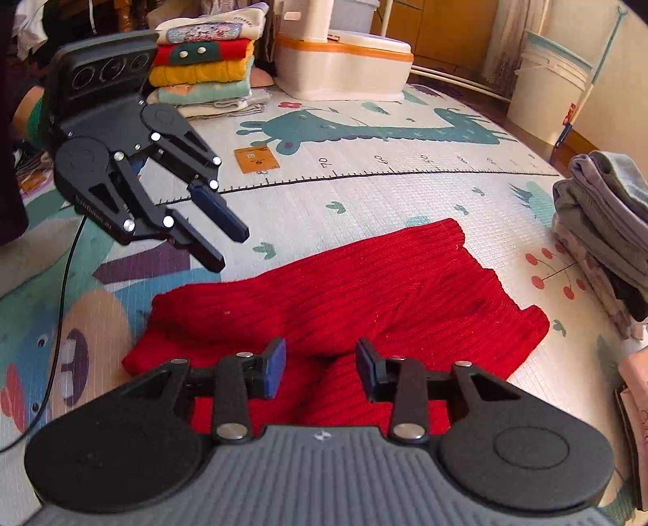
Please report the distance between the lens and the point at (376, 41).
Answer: The depth is 60.6 centimetres.
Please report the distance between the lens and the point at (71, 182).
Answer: The depth is 12.8 centimetres.
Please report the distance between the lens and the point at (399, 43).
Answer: The depth is 63.5 centimetres.
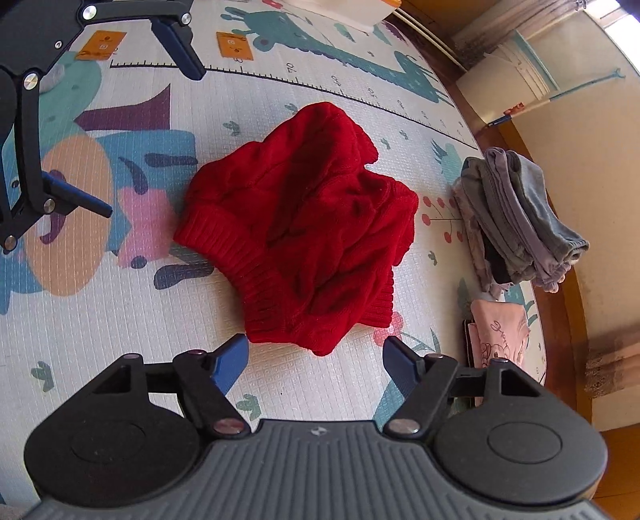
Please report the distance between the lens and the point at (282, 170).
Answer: The depth is 26.8 centimetres.
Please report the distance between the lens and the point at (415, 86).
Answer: The depth is 71.3 centimetres.
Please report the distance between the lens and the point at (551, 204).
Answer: The depth is 110.9 centimetres.
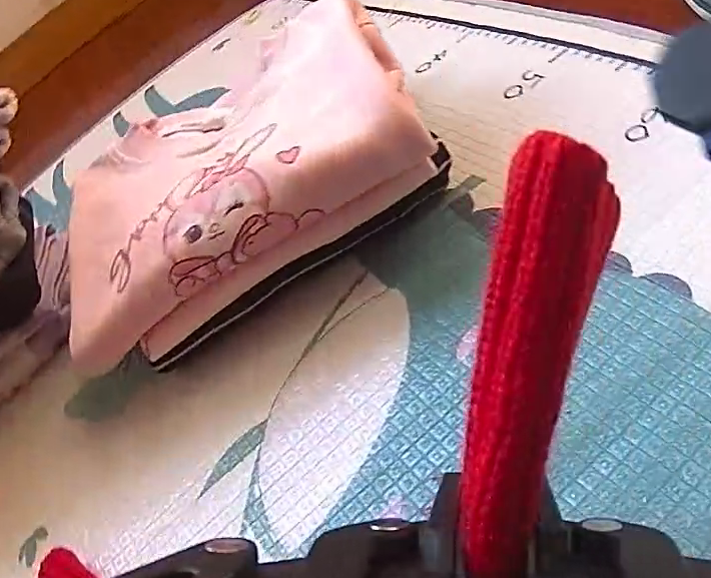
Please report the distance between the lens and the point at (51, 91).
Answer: The depth is 116.0 centimetres.
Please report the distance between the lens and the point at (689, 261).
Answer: The depth is 27.3 centimetres.
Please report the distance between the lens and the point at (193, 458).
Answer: The depth is 34.0 centimetres.
